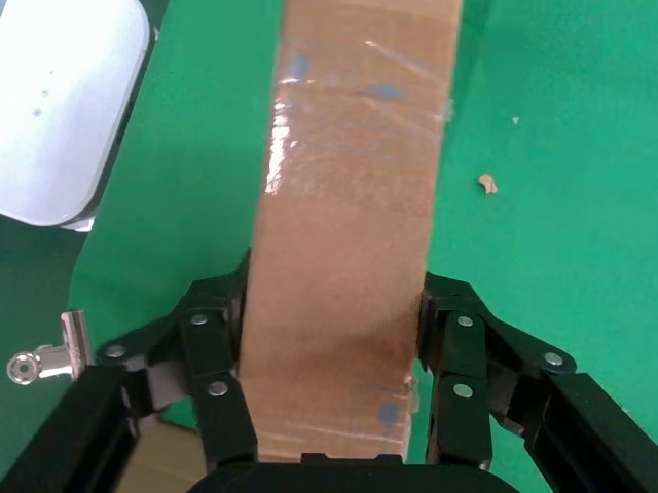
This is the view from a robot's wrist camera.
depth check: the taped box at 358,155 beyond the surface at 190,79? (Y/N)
N.
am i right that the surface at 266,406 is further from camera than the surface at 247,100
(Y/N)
N.
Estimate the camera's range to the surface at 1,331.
Around 1.154 meters.
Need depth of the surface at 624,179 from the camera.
Around 0.379 meters.
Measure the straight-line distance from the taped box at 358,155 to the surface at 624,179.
Around 0.339 meters.
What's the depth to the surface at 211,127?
Around 0.377 meters.
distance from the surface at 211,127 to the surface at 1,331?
Around 1.155 meters.
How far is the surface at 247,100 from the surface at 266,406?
Around 0.305 meters.
